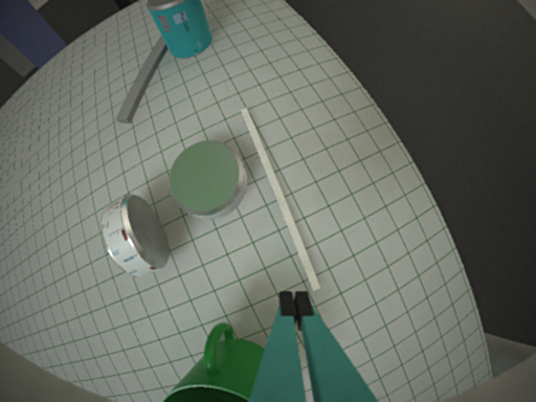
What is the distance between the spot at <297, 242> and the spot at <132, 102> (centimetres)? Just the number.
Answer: 30.3
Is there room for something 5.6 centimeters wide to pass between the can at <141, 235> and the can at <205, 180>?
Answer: Nope
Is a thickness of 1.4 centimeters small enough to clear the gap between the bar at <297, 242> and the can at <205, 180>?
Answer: Yep
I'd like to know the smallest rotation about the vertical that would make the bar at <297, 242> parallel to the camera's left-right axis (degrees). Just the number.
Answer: 69
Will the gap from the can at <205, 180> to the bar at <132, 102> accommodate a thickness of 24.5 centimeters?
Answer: Nope
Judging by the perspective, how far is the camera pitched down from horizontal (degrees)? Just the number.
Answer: 77
